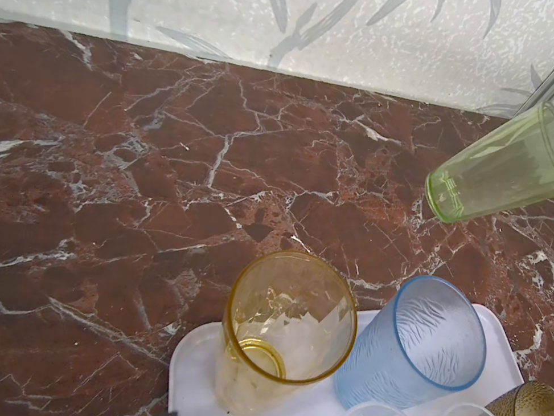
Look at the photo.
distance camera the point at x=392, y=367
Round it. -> 26cm
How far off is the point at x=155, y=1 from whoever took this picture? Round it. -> 56cm
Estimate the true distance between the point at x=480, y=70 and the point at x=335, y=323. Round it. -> 67cm
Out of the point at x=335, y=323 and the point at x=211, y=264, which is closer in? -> the point at x=335, y=323
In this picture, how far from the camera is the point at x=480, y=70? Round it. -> 71cm
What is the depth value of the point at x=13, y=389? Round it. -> 33cm
